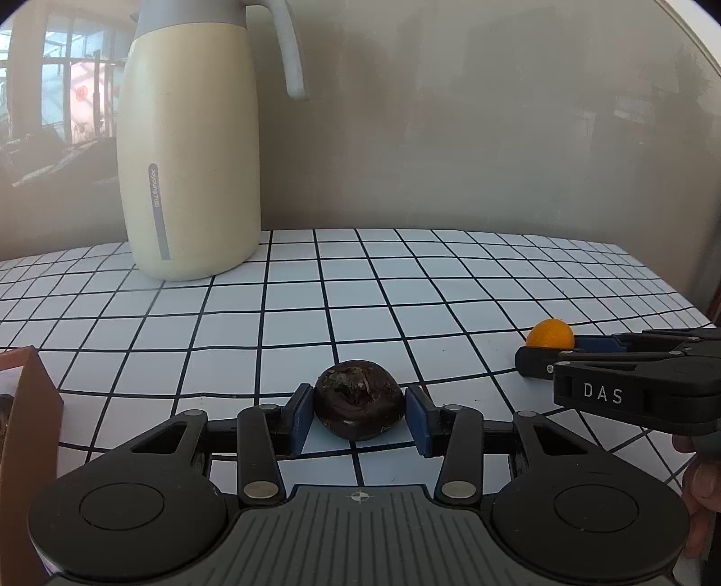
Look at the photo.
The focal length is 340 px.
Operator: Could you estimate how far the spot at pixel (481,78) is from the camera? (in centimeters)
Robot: Close to 32.0 centimeters.
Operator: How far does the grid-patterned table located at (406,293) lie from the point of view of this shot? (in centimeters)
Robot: Roughly 27.1 centimeters.
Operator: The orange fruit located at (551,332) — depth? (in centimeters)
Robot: The orange fruit located at (551,332) sits about 19.3 centimeters away.
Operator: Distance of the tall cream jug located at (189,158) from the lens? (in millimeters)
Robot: It's about 208 millimeters away.
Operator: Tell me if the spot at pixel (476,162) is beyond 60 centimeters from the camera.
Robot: Nope
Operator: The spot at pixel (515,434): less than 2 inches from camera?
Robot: Nope
